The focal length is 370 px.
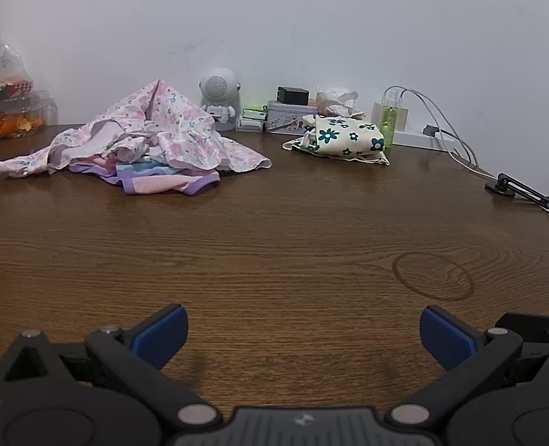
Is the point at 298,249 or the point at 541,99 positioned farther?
the point at 541,99

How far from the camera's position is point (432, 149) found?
2.522 feet

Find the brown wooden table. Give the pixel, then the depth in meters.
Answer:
(286,241), 0.343 meters

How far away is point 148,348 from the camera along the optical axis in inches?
4.12

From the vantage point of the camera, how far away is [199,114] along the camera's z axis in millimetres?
607

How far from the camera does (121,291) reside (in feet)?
0.833

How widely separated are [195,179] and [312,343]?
26.4 cm

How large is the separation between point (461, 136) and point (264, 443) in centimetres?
92.3

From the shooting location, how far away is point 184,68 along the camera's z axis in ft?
2.485

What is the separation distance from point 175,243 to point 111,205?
0.115m

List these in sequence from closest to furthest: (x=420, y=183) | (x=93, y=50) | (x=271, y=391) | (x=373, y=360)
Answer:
(x=271, y=391), (x=373, y=360), (x=420, y=183), (x=93, y=50)

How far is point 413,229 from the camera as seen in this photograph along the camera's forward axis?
38.6 centimetres

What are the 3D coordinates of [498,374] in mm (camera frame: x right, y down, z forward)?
(53, 37, 68)

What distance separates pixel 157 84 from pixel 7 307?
520mm

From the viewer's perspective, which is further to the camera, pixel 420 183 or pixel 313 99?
pixel 313 99

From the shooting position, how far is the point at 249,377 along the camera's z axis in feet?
0.644

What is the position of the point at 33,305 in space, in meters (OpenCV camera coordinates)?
(-0.184, 0.063, 0.221)

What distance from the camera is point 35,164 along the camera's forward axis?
17.31 inches
